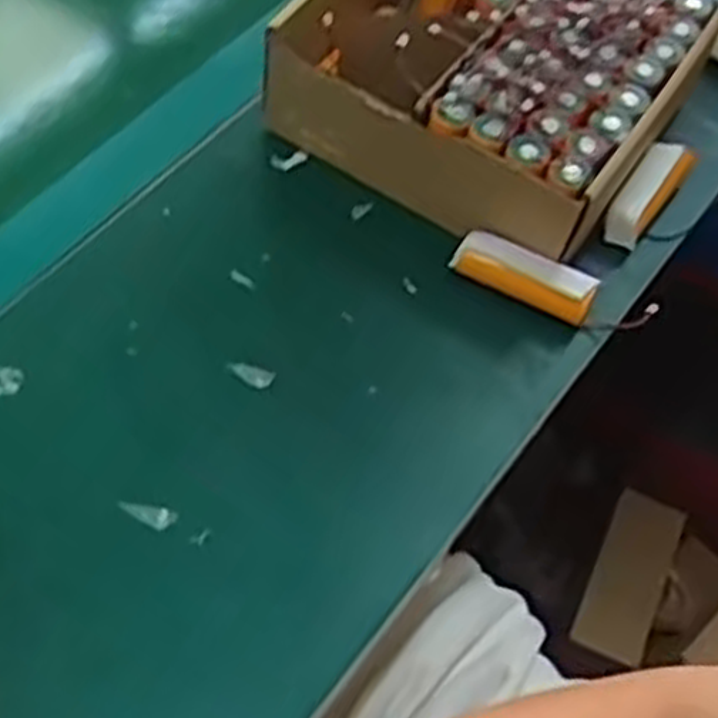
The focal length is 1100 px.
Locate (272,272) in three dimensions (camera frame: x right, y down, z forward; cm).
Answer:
(-4.6, -4.6, 58.5)

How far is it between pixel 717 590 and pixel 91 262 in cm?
95.2

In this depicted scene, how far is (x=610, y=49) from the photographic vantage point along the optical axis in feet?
1.979

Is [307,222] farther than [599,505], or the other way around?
[599,505]

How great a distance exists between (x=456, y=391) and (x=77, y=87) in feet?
1.013

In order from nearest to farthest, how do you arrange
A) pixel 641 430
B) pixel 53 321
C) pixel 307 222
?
pixel 53 321
pixel 307 222
pixel 641 430

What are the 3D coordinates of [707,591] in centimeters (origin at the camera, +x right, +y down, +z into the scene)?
(39.2, 26.3, 126.8)

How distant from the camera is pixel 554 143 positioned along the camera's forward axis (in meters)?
0.555

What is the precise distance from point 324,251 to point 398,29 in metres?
0.121

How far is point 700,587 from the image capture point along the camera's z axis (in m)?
1.262

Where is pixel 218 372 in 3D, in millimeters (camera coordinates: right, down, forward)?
(-70, 7, 548)

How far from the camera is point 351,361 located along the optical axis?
56.0cm

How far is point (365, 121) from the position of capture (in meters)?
0.580

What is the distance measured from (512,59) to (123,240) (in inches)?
8.93

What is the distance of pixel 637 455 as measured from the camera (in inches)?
49.85

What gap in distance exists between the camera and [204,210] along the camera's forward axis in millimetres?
594

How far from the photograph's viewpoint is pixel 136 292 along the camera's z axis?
0.563 m

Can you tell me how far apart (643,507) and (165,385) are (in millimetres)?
829

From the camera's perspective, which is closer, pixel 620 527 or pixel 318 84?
pixel 318 84

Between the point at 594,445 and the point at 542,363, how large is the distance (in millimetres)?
708

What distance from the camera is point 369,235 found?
0.608 metres

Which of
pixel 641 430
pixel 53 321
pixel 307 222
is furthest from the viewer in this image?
pixel 641 430

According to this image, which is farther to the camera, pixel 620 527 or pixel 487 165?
pixel 620 527
